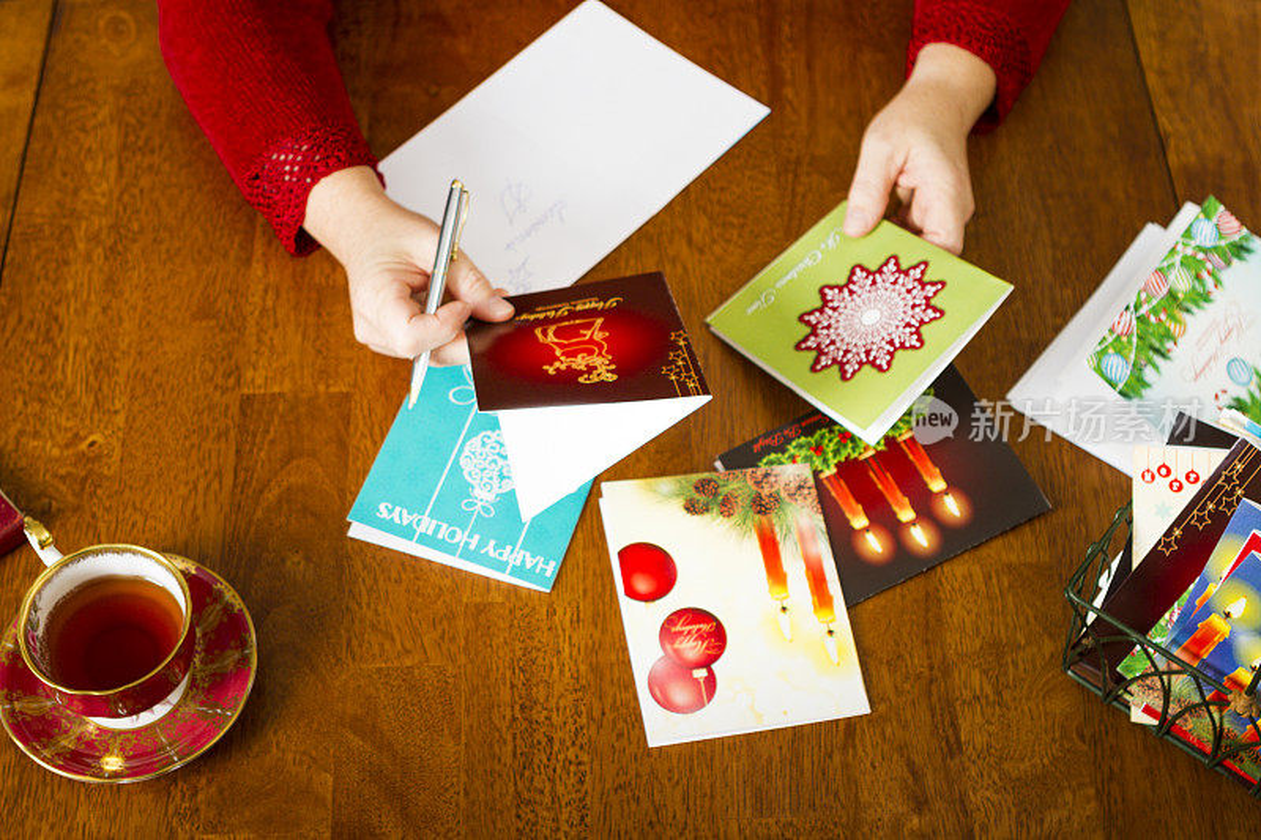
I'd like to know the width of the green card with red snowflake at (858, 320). To fit around the green card with red snowflake at (858, 320), the fingers should spread 13.8 cm.
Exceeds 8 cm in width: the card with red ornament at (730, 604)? Yes
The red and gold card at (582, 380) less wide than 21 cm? Yes
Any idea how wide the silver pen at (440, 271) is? The silver pen at (440, 271) has a width of 0.8 cm.
